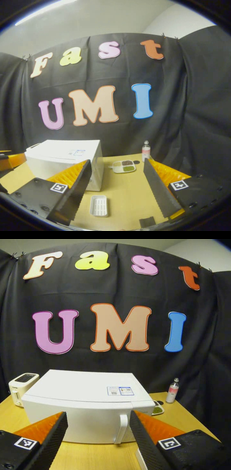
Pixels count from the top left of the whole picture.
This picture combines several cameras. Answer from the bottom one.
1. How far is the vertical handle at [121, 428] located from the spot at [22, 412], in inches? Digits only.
21.2
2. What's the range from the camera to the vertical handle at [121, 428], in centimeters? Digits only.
29.9
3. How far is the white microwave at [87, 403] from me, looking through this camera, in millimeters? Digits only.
310
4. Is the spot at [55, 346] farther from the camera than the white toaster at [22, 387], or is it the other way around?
spot at [55, 346]
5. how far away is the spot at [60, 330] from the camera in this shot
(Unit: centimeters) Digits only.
68.9
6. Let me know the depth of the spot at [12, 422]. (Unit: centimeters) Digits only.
34.8
